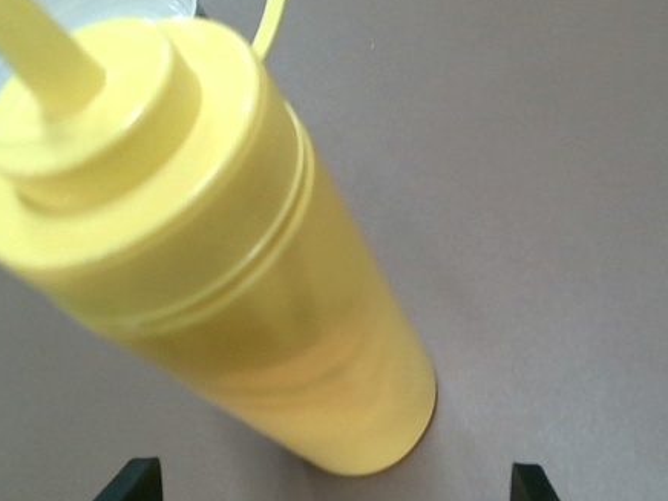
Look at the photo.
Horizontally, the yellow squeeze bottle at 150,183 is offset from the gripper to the left.
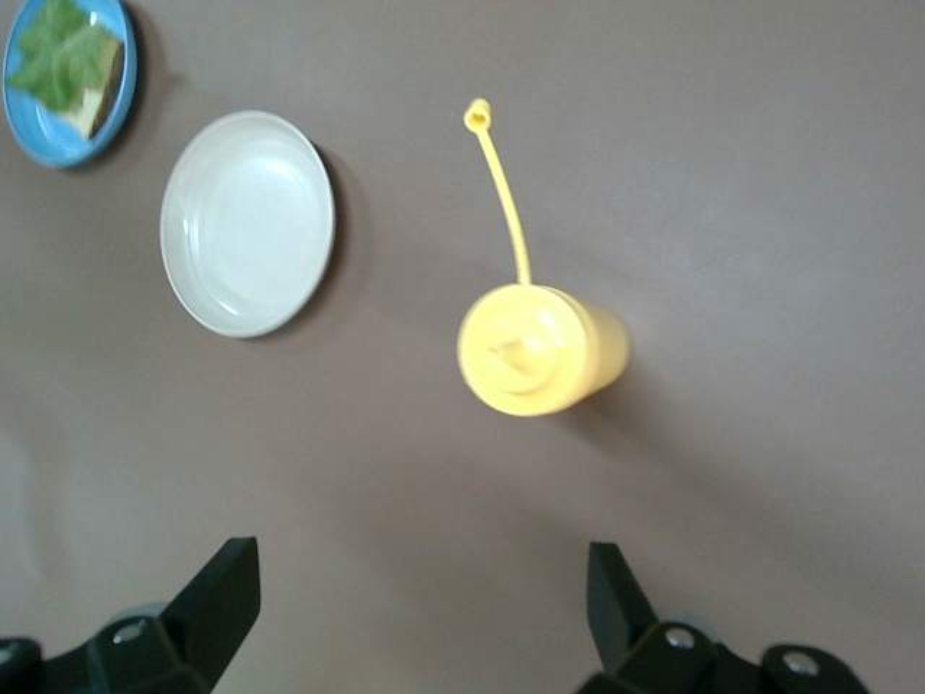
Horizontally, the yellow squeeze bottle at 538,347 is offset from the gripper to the right.
